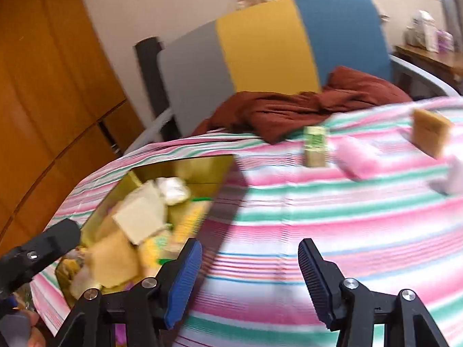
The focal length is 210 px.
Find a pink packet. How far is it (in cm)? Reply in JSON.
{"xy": [360, 159], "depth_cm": 23.4}
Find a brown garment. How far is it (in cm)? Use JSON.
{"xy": [308, 107], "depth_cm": 39.2}
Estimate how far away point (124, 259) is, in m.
0.212
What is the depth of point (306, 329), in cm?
13.7
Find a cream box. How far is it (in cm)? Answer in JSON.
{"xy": [141, 217], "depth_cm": 24.3}
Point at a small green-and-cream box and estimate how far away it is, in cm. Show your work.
Location: (315, 145)
Edges: (303, 146), (327, 146)
Apparent size = 327 - 303 = 24 px
Physical size ~ 3.3 cm
Distance from the camera = focal length * physical size / apparent size = 210 * 3.3 / 24 = 28.9 cm
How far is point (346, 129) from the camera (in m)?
0.336
